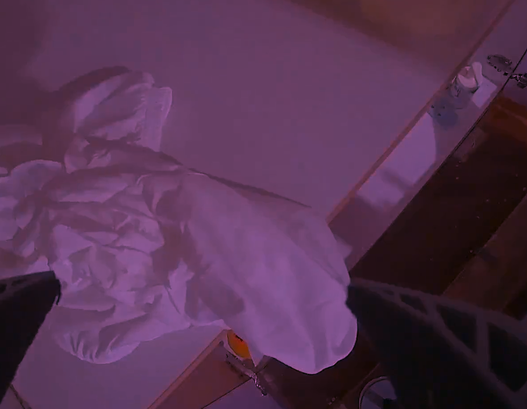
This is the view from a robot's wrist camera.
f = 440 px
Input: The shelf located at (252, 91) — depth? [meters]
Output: about 0.331 m
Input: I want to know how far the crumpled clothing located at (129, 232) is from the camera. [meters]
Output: about 0.254 m
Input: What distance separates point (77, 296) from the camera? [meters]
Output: about 0.265 m
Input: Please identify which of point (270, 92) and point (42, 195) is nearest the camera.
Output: point (42, 195)
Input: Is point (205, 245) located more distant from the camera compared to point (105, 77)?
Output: nope
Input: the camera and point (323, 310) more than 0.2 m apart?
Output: yep
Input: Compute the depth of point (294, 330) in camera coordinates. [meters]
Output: about 0.246 m
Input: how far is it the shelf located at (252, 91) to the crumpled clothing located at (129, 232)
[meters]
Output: about 0.149 m
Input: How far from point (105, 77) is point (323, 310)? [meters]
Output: about 0.259 m
